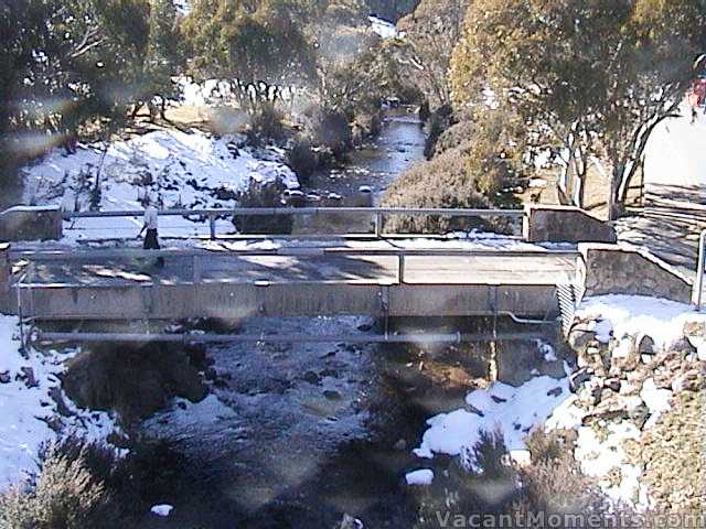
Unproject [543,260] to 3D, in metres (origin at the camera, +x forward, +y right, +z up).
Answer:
(13.63, 3.13, 0.06)

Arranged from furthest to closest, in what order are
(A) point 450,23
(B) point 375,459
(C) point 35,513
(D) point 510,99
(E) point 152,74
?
(A) point 450,23 > (E) point 152,74 > (D) point 510,99 > (B) point 375,459 > (C) point 35,513

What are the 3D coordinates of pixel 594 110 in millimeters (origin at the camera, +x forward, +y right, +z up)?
(17312, 5036, 3215)

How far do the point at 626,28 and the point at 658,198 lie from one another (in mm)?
6556

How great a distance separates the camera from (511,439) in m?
10.9

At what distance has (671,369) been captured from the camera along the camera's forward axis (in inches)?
388

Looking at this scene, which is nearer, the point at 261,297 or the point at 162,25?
the point at 261,297

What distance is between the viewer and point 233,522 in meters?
10.0

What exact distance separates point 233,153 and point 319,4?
39.5 feet

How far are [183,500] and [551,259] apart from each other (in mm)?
7002

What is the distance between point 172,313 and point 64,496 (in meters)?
3.55

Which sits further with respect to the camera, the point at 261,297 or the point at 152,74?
the point at 152,74

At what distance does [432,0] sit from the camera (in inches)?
1727

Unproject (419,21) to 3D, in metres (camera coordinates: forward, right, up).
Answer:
(45.34, 3.65, 13.31)

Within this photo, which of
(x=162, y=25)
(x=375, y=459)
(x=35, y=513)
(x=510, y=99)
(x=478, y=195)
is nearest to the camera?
(x=35, y=513)

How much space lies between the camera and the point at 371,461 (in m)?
11.5

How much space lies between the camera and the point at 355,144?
40.2 m

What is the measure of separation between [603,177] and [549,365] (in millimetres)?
13477

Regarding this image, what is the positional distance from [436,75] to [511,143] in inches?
1083

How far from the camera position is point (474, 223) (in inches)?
755

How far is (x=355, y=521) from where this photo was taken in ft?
32.6

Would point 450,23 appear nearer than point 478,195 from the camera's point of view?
No

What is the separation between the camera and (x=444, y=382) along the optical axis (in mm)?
13516
